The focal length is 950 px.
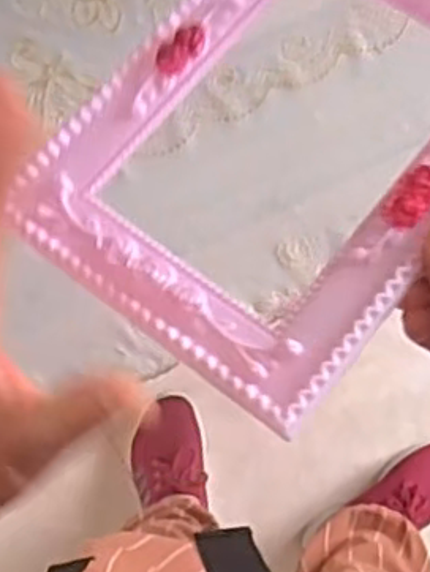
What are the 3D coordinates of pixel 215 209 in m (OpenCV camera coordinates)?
(0.001, -0.057, 0.717)

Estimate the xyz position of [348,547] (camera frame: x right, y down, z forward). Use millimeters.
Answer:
(151, 297, 1055)

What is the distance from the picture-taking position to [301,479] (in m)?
1.22

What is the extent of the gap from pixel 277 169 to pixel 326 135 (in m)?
0.05

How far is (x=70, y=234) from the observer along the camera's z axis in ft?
1.27

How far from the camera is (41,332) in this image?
692 mm

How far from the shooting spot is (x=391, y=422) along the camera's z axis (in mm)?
1227

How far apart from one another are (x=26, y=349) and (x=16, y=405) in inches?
14.63

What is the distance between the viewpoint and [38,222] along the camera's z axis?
1.281ft

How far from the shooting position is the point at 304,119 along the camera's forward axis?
71.9 centimetres

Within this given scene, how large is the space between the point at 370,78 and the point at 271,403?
434 millimetres

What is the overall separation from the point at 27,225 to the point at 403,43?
1.372ft

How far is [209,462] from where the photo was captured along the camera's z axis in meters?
1.23

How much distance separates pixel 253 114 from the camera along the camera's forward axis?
72.0cm

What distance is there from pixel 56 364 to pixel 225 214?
0.17 meters

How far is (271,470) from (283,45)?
65.3 centimetres

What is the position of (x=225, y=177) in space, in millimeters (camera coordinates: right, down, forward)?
(9, -81, 719)

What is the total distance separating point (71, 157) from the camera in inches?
15.78
